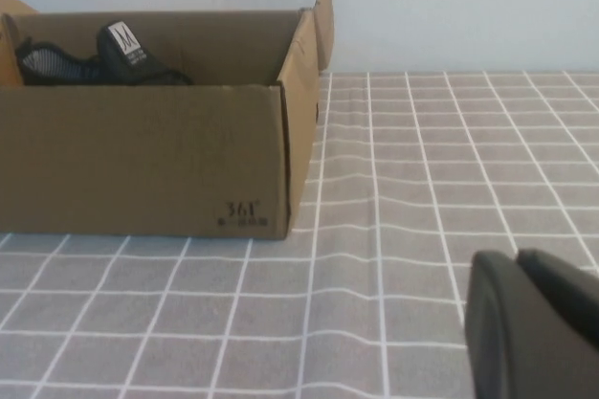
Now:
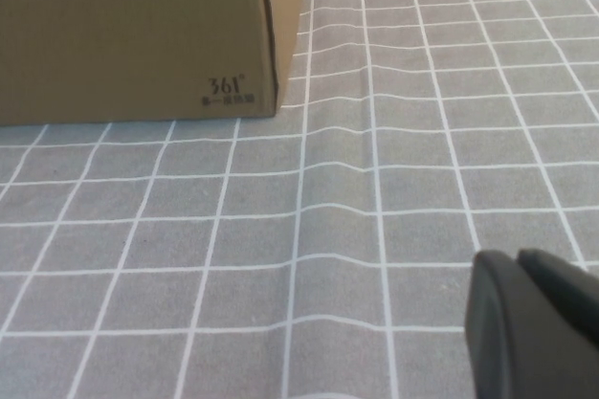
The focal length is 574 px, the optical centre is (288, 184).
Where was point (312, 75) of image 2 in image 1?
[322, 201]
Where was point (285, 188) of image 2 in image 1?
[293, 311]
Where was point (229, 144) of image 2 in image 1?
[240, 263]
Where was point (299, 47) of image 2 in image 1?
[310, 174]
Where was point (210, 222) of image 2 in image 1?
[219, 342]
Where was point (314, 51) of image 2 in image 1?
[324, 179]
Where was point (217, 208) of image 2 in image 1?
[226, 327]
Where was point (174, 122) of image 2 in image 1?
[189, 239]
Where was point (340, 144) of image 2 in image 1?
[346, 271]
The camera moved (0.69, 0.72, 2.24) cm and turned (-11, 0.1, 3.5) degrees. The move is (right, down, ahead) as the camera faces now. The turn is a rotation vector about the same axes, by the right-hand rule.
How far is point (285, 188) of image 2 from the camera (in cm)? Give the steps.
Same point in image 1: (293, 311)
Lens distortion: small
With the camera's turn undone = (293, 311) rotated by (11, -0.1, -3.5) degrees = (296, 198)
Parallax in x = 296 - 285 = 11 px
Pixels from centre = 296 - 288 = 8 px
Depth = (focal length * move right - pixels from centre * move ahead) / parallax = (574 * 0.69 - 8 * 2.24) / 11 = (396.06 - 17.92) / 11 = 378.14 / 11 = 34.4 cm
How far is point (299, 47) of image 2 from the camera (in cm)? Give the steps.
Same point in image 1: (310, 174)
Lens distortion: small
With the camera's turn undone = (310, 174) rotated by (11, -0.1, -3.5) degrees = (305, 61)
Parallax in y = 61 - 47 = 14 px
Pixels from centre = 61 - 184 = -123 px
Depth = (focal length * move down - pixels from centre * move ahead) / parallax = (574 * 0.72 - (-123) * 2.24) / 14 = (413.28 - (-275.52)) / 14 = 688.8 / 14 = 49.2 cm
